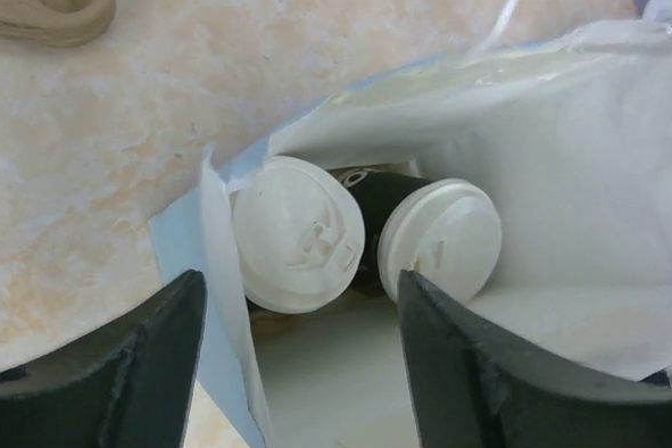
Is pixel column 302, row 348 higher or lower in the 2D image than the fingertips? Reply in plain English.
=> Pixel column 302, row 348 is lower in the 2D image.
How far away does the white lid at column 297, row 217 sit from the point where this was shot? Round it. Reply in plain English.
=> Depth: 27 centimeters.
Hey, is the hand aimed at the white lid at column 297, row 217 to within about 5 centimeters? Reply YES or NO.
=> NO.
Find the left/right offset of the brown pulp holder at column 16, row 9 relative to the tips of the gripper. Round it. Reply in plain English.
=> It comes to 17 centimeters to the left.
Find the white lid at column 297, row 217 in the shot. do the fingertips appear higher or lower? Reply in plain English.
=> The fingertips are lower in the shot.
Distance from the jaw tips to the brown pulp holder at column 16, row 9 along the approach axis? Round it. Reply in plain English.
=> 19 centimeters or so.
